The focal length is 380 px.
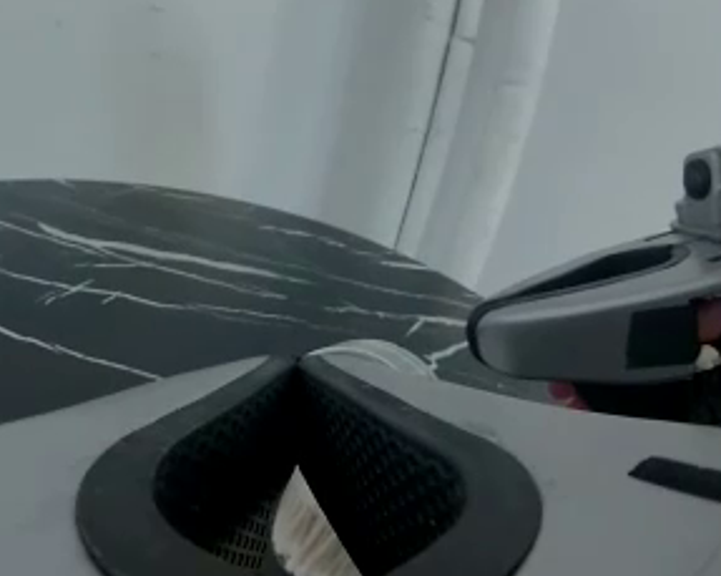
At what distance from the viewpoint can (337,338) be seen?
33.8 centimetres

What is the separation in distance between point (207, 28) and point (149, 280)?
46.4 centimetres

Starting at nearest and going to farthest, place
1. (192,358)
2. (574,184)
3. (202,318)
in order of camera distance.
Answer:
(192,358) < (202,318) < (574,184)

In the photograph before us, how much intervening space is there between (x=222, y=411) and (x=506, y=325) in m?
0.10

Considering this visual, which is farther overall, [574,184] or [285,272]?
[574,184]

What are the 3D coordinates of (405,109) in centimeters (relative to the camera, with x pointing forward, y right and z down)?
(68.2, 9.8, -33.6)

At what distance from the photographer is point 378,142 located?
2.747ft

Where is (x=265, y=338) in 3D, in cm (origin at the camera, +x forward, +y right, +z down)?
(30.5, -7.5, 4.2)

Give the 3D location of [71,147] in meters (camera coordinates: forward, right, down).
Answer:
(0.414, -0.410, -0.181)

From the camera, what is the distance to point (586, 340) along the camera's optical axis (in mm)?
126

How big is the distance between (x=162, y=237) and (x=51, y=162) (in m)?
0.24

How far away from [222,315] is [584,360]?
0.856 ft

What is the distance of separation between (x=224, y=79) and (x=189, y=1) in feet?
0.51

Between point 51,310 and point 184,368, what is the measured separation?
0.11 m

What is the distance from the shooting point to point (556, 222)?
804mm

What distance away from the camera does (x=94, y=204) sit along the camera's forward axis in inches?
15.49

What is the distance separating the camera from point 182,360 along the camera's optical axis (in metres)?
0.25

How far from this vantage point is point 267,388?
104 millimetres

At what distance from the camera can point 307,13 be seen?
25.65 inches

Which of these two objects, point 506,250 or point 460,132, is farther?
point 506,250

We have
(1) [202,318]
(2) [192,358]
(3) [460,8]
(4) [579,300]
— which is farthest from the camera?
(3) [460,8]

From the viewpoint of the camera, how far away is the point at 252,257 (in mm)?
416

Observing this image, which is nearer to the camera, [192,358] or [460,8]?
[192,358]
